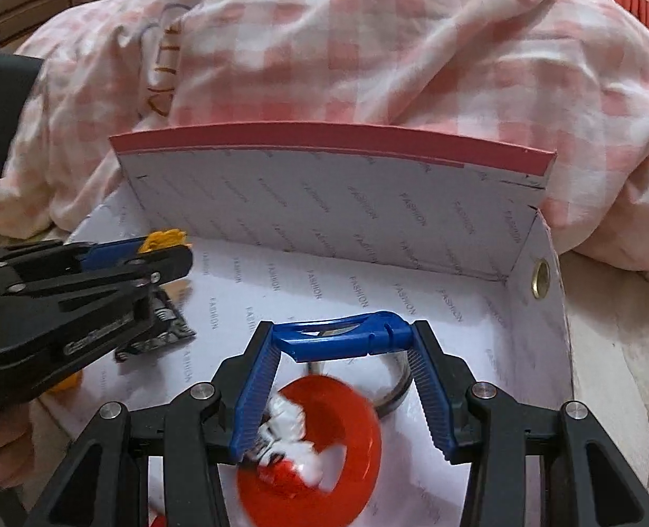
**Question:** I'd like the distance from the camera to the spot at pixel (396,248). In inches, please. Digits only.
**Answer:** 7.1

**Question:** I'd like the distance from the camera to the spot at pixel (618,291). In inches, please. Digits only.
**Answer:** 6.2

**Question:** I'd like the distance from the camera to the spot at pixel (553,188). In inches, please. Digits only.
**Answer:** 4.9

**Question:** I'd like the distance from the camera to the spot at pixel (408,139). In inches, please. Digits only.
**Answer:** 5.0

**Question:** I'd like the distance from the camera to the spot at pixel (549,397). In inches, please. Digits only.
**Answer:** 3.6

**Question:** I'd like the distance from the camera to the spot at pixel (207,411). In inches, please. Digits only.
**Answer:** 2.8

